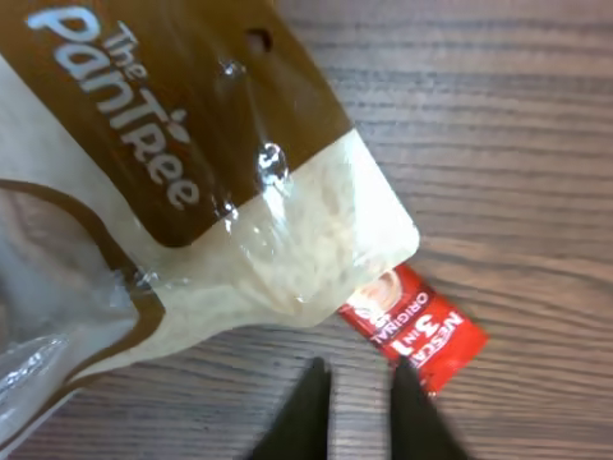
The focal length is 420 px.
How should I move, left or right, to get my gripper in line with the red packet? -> right
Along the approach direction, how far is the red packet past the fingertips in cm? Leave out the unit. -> 4.6
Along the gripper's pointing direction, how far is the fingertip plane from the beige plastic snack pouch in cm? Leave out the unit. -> 3.7
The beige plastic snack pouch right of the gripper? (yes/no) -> No
